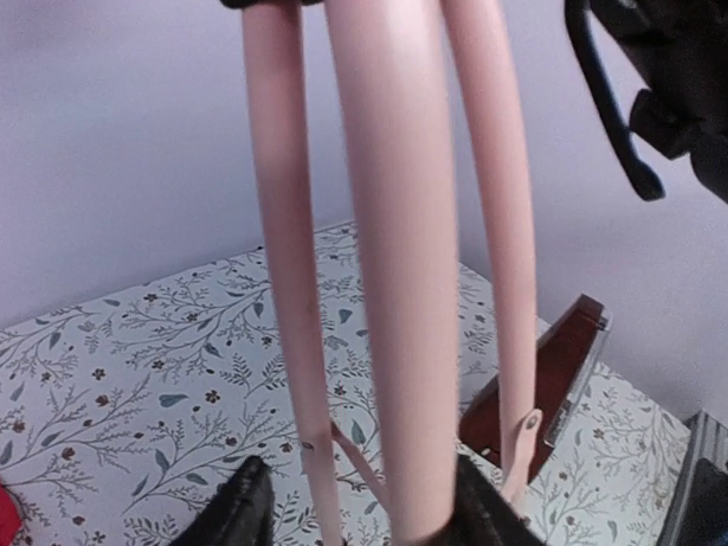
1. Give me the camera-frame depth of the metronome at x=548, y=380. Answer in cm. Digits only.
33.0
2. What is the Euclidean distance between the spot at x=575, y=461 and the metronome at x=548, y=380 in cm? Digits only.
16.9
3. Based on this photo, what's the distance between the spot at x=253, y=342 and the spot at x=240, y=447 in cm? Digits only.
14.6
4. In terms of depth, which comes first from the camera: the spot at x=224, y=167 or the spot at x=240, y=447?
spot at x=240, y=447
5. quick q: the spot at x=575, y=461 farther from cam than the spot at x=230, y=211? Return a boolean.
false
